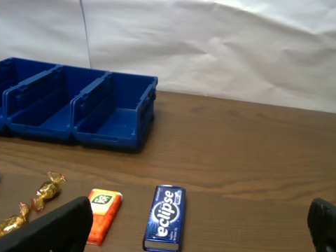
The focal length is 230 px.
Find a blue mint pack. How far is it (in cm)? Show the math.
Pixel: (166, 217)
Edges: (149, 216), (184, 220)
Size in pixels = sqrt((184 - 149)^2 + (220 - 216)^2) = 35 px
True size ≈ 3.8 cm
Distance = focal length * true size / size in pixels = 230 * 3.8 / 35 = 25.0 cm
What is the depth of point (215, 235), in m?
0.269
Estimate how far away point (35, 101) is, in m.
0.386
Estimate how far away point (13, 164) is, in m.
0.323
